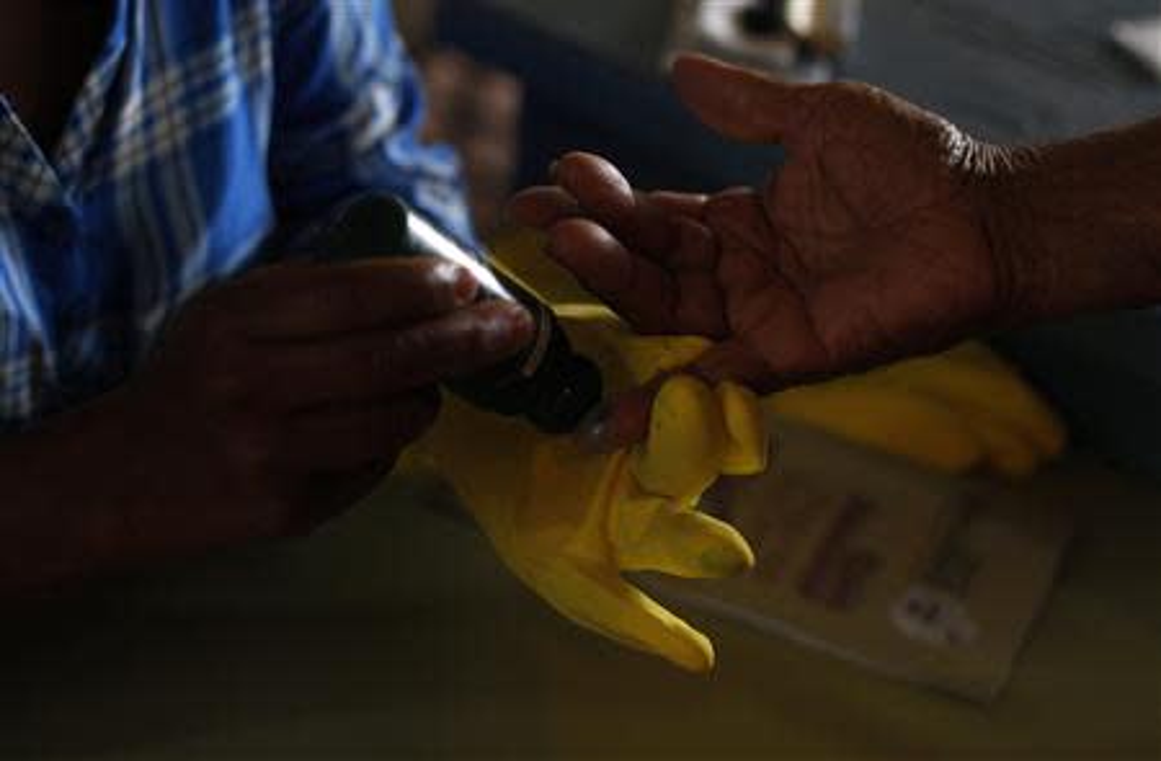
What width must the gripper clear to close on the yellow rubber glove at <610, 491> (centimetres)? Around 11.0 centimeters
